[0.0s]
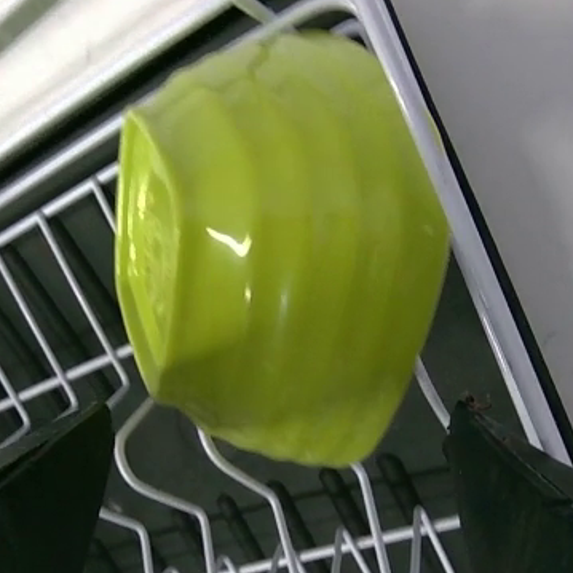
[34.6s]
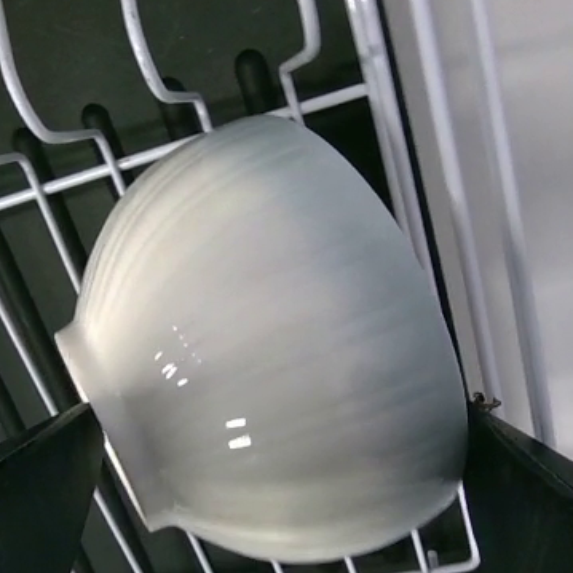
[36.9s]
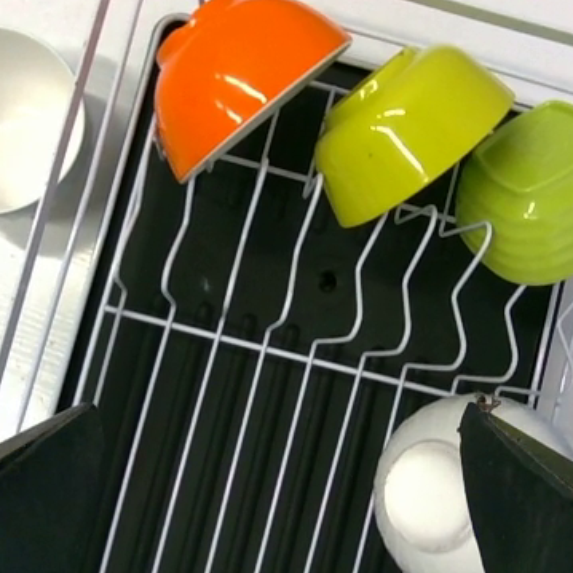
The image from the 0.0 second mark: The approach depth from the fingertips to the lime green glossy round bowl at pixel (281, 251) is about 0.6cm.
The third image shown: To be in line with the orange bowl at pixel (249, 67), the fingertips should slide 1.9cm left.
